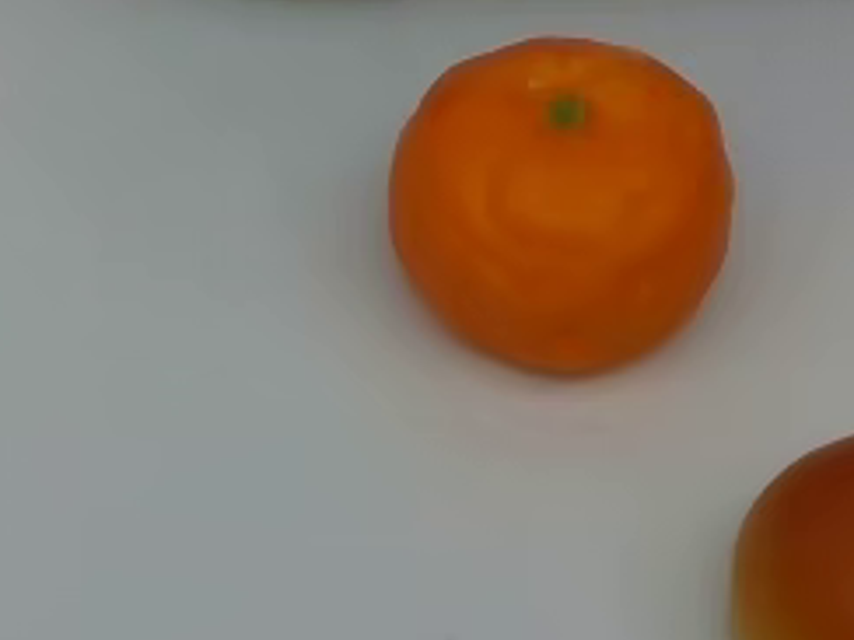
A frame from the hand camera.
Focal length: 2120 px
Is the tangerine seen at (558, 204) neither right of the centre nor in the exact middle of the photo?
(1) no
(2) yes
1

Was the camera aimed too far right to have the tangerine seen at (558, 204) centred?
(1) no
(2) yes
1

